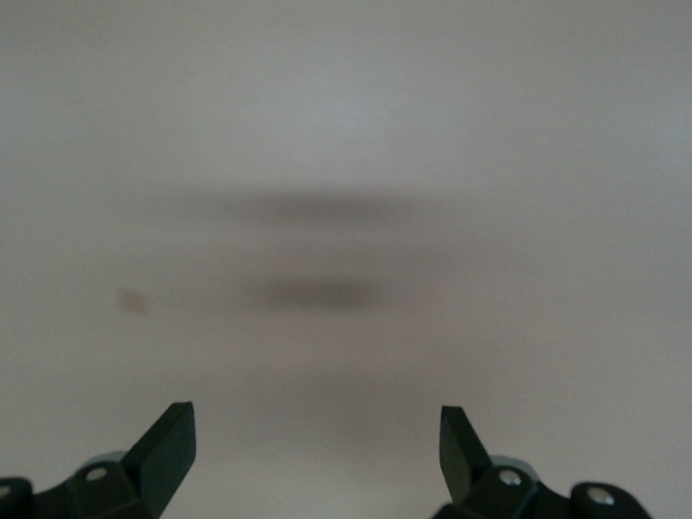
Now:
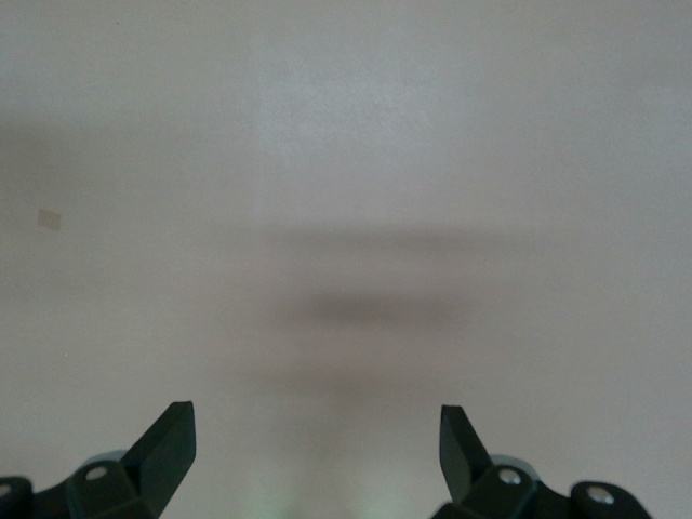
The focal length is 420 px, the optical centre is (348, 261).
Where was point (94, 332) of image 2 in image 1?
hidden
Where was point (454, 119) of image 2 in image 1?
[612, 189]
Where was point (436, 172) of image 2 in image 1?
[587, 245]
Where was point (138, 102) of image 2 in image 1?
[254, 165]
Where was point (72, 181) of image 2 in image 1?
[167, 256]
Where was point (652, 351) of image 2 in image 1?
out of view
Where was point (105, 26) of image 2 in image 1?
[218, 77]
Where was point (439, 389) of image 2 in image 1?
[570, 470]
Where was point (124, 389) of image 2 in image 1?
[219, 486]
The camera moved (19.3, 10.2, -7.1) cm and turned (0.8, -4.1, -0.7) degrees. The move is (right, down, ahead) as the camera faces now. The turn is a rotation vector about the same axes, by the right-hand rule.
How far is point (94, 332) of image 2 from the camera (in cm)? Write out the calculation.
In image 1: hidden, so can't triangulate
Depth by eye ≈ 57.6 cm
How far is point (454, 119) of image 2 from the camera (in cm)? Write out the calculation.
In image 1: (612, 189)
Lens distortion: small
Without the rotation = (612, 189) rotated by (-0.8, 4.1, 0.7) degrees = (656, 195)
Shift in x = 656 − 454 = 202 px
Pixels from centre = 656 − 348 = 308 px
Depth = (focal length × move right − pixels from centre × move ahead) ÷ shift = (420 × 19.3 − 308 × (-7.1)) ÷ 202 = (8106 − (-2186.8)) ÷ 202 = 10292.8 ÷ 202 = 51.0 cm
